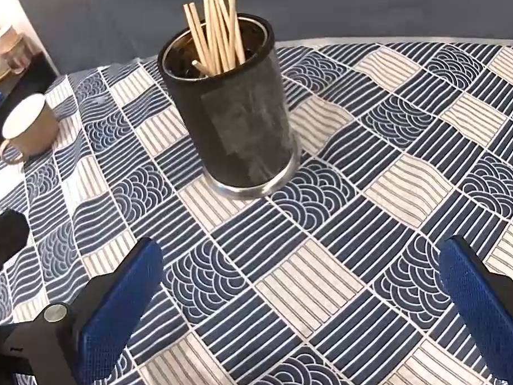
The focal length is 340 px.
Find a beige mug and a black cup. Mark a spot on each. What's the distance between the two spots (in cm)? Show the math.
Beige mug: at (31, 126), depth ≈ 42.1 cm
Black cup: at (233, 113), depth ≈ 28.3 cm
Gap across the image ≈ 36.2 cm
Depth gap = 42.1 - 28.3 = 13.8 cm
Total distance = √(gap across the image² + depth gap²) = √(36.2² + 13.8²) = 38.7 cm
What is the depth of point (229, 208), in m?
0.366
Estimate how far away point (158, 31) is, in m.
0.542
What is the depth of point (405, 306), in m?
0.273
